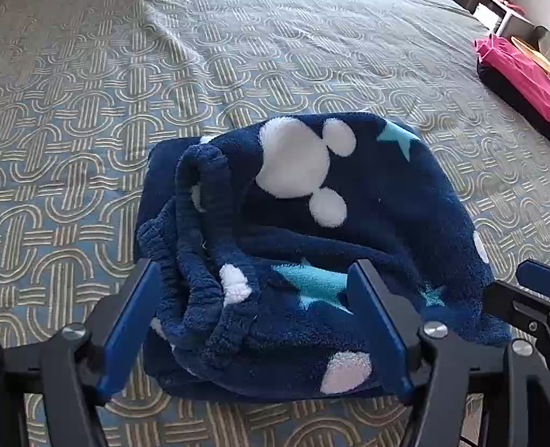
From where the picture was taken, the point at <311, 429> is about 211 millimeters away.
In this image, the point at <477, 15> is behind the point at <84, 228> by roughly 1473 millimeters.
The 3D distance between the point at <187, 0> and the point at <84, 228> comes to 499 millimeters.
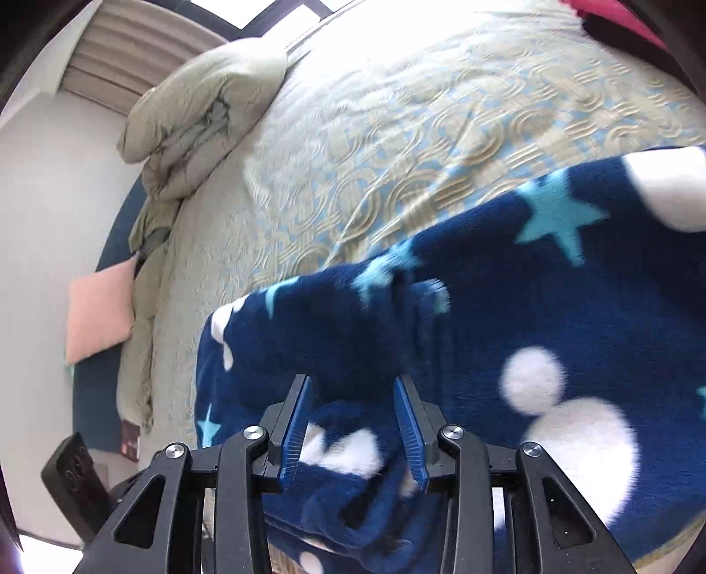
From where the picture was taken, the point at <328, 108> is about 339 millimeters away.
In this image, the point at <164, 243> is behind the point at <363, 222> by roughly 584 millimeters.
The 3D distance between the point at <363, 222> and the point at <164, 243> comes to 940 millimeters.
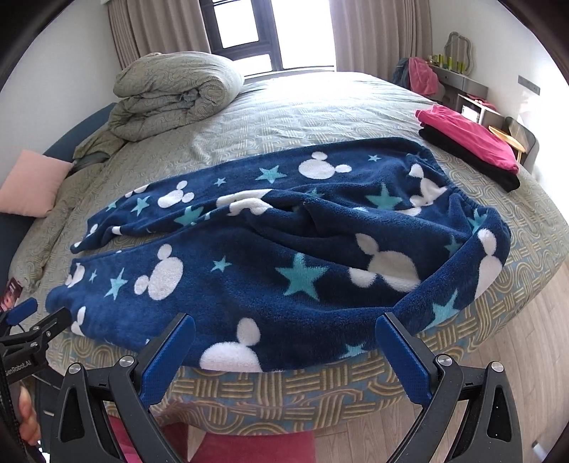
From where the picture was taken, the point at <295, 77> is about 1153 millimeters away.
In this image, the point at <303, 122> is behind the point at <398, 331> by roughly 457 millimeters.
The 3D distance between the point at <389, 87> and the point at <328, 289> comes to 1194 millimeters.
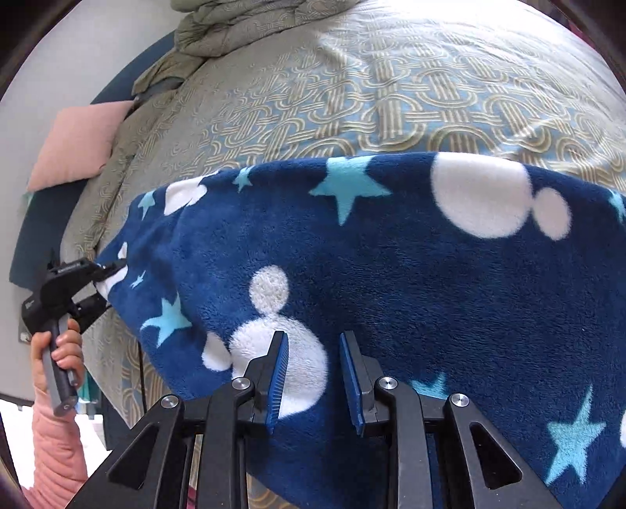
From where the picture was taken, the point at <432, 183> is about 114 millimeters away.
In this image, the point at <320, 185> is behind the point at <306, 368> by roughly 29 millimeters.
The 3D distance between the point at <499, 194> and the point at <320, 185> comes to 111 millimeters.
